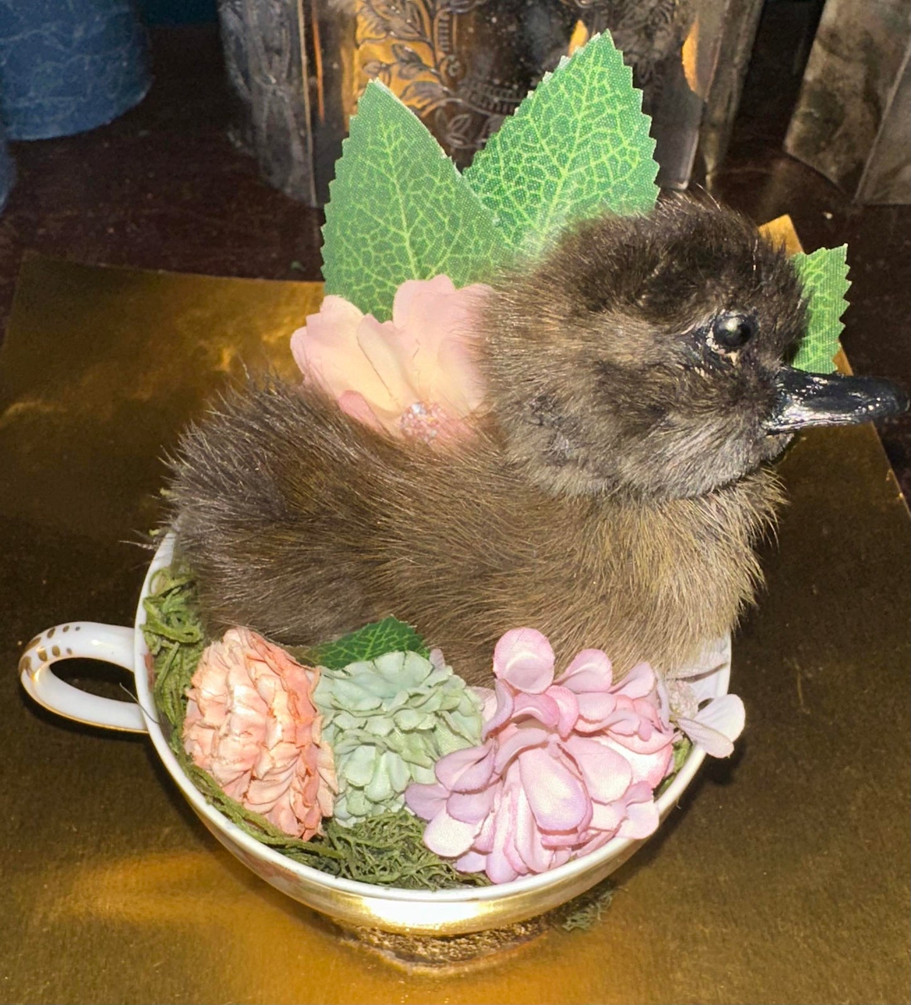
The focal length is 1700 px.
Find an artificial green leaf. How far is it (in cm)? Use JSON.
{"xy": [401, 211], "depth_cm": 28.6}
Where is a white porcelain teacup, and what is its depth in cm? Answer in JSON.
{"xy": [281, 867], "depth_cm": 26.2}
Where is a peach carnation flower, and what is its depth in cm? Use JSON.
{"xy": [261, 731], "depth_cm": 25.6}
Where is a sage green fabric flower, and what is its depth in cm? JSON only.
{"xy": [392, 727], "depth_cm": 26.1}
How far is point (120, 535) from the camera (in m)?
0.37
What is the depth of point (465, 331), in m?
0.27
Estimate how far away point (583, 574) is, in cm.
26.5
